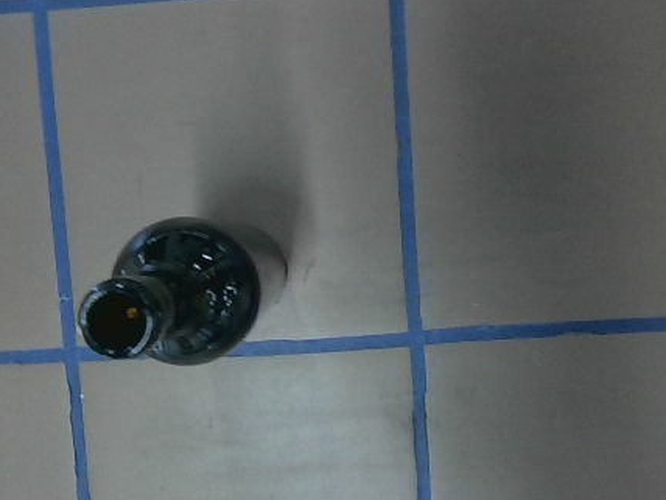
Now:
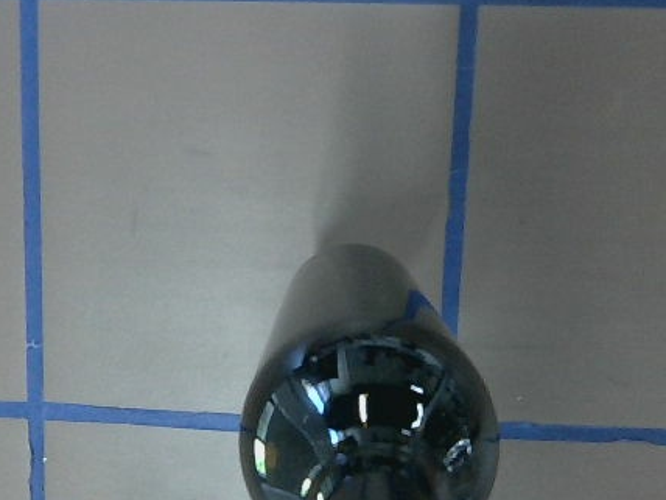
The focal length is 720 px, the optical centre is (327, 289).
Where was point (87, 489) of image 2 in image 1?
[119, 419]
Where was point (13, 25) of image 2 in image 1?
[29, 36]
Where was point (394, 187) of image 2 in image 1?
[351, 137]
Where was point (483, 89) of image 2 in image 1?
[415, 49]
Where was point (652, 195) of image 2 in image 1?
[565, 121]
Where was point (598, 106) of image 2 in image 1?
[511, 53]
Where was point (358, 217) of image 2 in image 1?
[324, 164]
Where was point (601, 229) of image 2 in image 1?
[526, 154]
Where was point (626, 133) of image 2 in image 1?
[537, 72]
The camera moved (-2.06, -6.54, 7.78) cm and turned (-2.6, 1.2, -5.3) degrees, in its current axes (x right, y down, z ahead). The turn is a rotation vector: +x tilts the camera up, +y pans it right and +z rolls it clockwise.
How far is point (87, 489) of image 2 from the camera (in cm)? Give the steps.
Match in image 1: (119, 419)
Lens distortion: small
Corrected for the turn = (119, 419) rotated by (2.6, -1.2, 5.3) degrees = (94, 366)
Shift in y = 366 - 489 = -123 px
Pixels from centre = 366 - 289 = 77 px
Depth = (focal length · move down - pixels from centre · move ahead) / shift = (720 · (-6.54) - 77 · 7.78) / (-123) = (-4708.8 - 599.06) / (-123) = -5307.86 / (-123) = 43.2 cm
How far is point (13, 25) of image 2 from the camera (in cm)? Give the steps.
Match in image 1: (29, 36)
Lens distortion: small
Corrected for the turn = (29, 36) rotated by (2.6, -1.2, 5.3) degrees = (33, -32)
Shift in y = -32 - 25 = -57 px
Pixels from centre = -32 - 289 = -321 px
Depth = (focal length · move down - pixels from centre · move ahead) / shift = (720 · (-6.54) - (-321) · 7.78) / (-57) = (-4708.8 - (-2497.38)) / (-57) = -2211.42 / (-57) = 38.8 cm
